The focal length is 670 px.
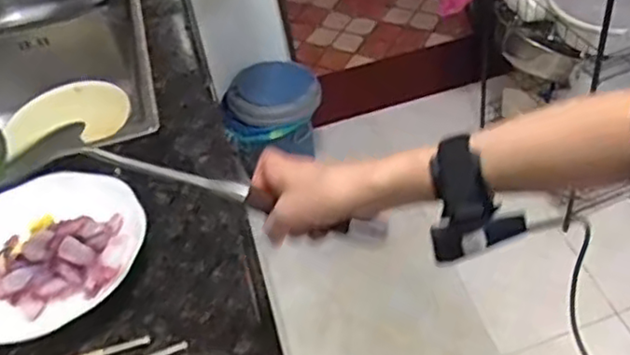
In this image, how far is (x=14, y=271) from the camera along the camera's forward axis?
2.430 ft

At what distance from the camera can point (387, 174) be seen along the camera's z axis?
1.570 ft

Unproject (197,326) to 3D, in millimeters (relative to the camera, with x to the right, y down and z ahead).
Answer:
(-114, 146, 699)

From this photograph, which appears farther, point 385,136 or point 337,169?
point 385,136

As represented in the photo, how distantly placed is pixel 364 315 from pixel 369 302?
0.030m

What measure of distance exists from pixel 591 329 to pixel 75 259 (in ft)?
3.786

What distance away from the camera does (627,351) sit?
142.9 cm

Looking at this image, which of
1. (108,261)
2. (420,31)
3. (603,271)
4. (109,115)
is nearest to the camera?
(108,261)

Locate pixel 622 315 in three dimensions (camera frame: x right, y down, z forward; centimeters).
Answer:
(69.0, 31.1, 145.6)

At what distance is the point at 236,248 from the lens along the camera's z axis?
0.758 metres

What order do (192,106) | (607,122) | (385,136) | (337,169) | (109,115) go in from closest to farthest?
(607,122) → (337,169) → (192,106) → (109,115) → (385,136)

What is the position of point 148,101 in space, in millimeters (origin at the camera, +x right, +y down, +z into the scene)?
(-225, -106, 956)

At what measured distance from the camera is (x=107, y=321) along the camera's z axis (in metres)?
0.716

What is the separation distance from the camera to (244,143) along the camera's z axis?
1.706 m

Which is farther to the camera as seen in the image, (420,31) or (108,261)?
(420,31)

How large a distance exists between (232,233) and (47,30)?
2.054 feet

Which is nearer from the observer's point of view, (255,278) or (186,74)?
(255,278)

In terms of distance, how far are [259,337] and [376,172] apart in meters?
0.269

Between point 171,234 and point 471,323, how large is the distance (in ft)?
2.905

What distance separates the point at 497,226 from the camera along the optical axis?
479mm

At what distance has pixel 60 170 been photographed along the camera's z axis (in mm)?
805

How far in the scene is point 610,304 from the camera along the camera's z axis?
1.465 metres

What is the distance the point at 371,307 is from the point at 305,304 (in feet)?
0.480
